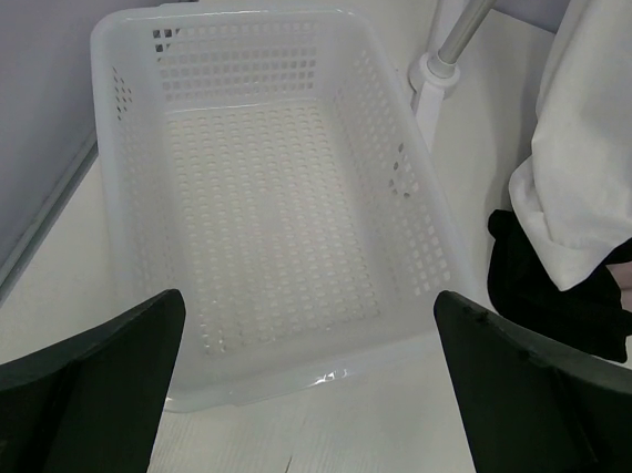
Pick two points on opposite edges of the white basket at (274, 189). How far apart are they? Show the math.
Real span ≈ 26.3 cm
Edges: (109, 225), (425, 148)
Apparent span = sqrt((425 - 109)^2 + (225 - 148)^2) = 325 px
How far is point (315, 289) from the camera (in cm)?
42.2
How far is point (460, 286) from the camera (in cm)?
34.3
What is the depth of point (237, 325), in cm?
39.6
